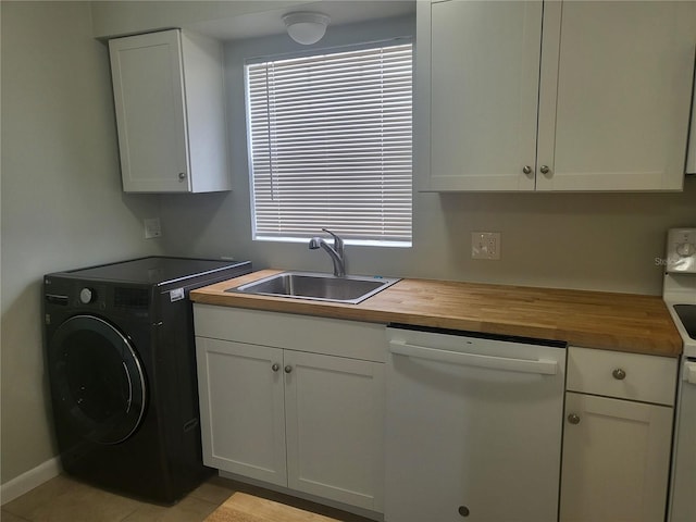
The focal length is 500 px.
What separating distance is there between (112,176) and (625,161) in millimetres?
2387

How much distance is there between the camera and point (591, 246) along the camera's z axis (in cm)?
202

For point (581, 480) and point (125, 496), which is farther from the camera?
point (125, 496)

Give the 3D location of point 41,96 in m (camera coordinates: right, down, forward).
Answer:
(-1.40, -0.75, 2.26)

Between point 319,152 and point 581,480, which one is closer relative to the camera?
point 581,480

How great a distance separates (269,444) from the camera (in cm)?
214

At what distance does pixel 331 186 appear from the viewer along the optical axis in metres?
2.54

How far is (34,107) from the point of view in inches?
87.7

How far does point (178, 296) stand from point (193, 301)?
8 centimetres

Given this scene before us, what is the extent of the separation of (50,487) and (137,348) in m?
0.91

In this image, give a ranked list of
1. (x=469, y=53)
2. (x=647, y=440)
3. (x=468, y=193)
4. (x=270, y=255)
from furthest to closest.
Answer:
(x=270, y=255), (x=468, y=193), (x=469, y=53), (x=647, y=440)

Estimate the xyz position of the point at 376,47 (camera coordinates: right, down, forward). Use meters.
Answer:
(0.13, -0.99, 2.29)

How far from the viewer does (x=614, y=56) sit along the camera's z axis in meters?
1.62

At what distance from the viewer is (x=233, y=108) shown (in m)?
2.64

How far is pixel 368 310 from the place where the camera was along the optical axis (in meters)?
1.82

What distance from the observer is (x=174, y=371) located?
2.14 meters

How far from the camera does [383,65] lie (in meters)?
2.30

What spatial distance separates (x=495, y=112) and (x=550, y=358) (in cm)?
89

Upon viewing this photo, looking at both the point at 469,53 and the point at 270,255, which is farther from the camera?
the point at 270,255

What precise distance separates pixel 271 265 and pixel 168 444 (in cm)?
101

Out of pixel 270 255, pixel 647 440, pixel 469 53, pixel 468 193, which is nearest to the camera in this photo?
pixel 647 440

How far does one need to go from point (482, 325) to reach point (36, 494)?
2.15m

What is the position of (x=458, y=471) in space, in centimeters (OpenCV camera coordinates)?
(39, 74, 174)
